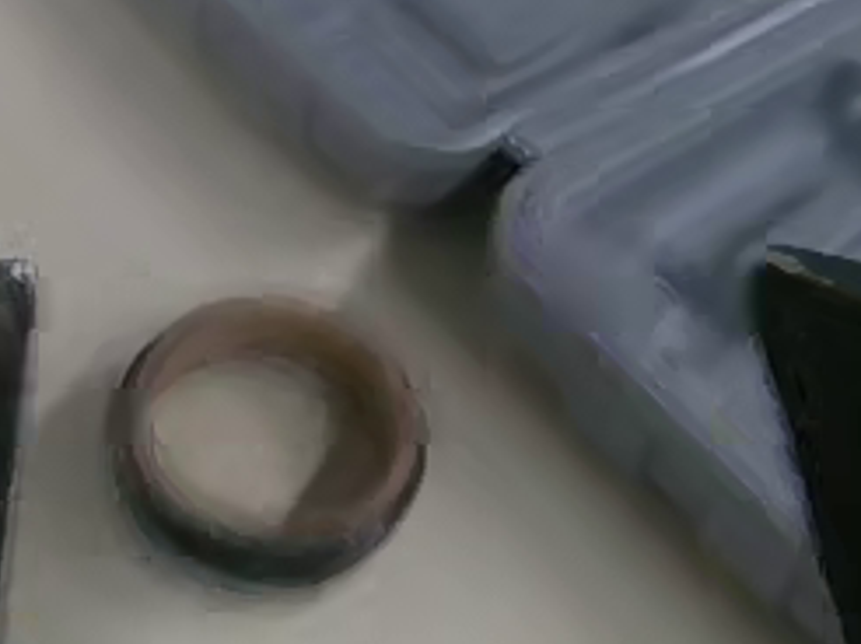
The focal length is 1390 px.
For the dark tape roll at [358, 495], the width is 4 cm.
Looking through the camera, the dark tape roll at [358, 495] is about 18 cm away.
